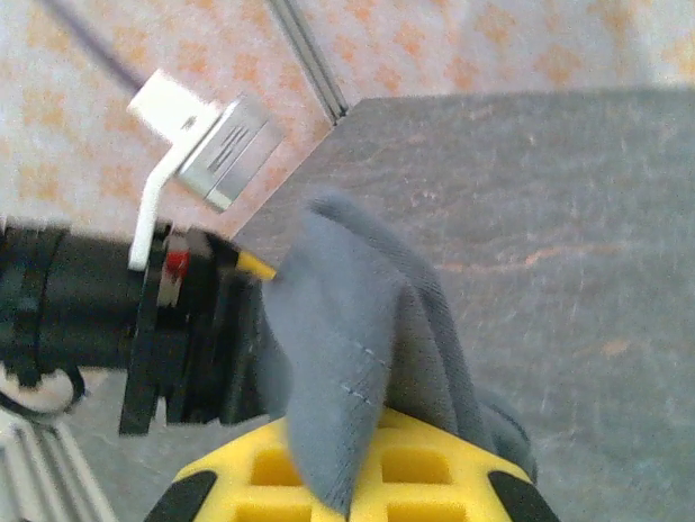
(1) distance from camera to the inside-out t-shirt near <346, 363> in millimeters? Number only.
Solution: 68
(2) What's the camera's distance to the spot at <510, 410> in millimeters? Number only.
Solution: 338
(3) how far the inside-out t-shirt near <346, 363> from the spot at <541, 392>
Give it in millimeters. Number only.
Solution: 318
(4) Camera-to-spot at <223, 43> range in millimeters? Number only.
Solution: 701
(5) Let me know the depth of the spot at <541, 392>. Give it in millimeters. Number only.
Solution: 336
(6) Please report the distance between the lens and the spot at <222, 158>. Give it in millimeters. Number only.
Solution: 173
